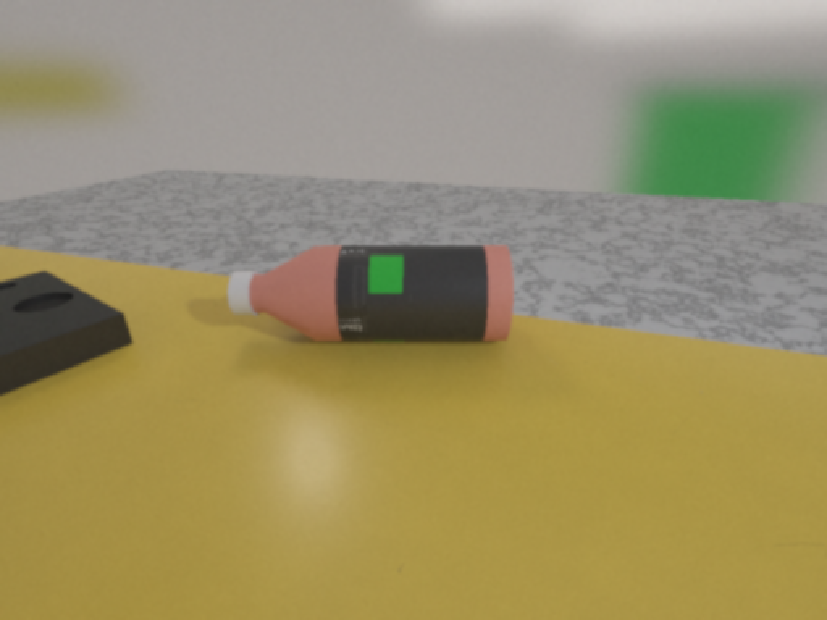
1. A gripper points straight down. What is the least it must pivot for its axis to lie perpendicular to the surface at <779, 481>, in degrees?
0 degrees.
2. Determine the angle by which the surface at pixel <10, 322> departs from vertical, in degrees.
89 degrees.
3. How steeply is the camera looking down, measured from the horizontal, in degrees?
26 degrees.
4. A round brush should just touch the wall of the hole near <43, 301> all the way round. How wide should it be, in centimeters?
3 cm.
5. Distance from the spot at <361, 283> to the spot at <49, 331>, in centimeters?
19 cm.
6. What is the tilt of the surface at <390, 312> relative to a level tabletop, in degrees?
88 degrees.
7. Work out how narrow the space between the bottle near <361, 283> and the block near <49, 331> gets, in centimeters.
7 cm.
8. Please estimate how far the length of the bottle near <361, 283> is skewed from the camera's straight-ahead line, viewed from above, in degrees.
89 degrees.
